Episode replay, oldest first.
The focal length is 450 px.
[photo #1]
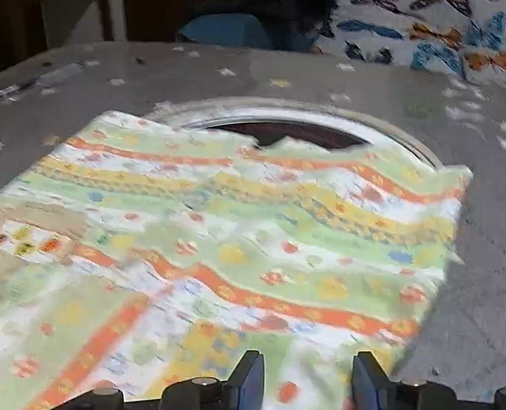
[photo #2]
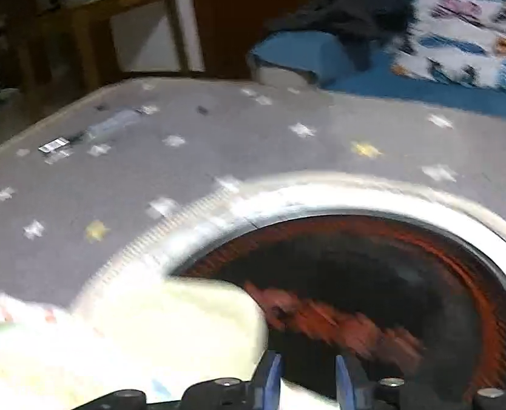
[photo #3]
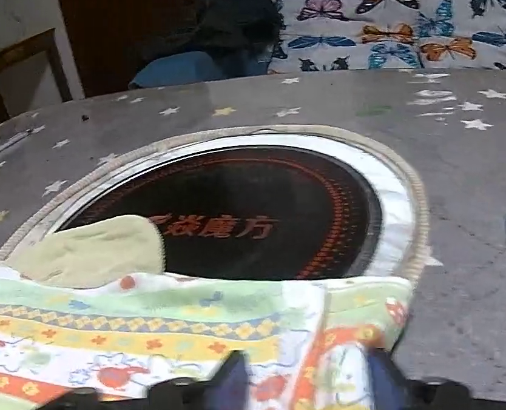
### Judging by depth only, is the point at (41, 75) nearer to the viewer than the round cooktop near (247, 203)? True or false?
false

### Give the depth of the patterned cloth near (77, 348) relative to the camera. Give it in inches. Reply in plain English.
Looks like 7.2 inches.

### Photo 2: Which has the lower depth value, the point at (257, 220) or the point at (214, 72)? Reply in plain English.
I'd say the point at (257, 220).

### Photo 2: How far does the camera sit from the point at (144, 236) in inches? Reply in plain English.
It's roughly 13.7 inches from the lens.

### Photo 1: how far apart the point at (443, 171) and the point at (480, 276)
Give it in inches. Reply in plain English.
Around 4.0 inches, point to point.

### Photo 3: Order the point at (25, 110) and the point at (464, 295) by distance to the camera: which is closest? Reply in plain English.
Pretty sure it's the point at (464, 295).

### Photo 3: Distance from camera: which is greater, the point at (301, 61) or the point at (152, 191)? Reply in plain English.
My answer is the point at (301, 61).

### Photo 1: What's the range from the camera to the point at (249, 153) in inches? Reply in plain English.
It's roughly 14.0 inches from the lens.

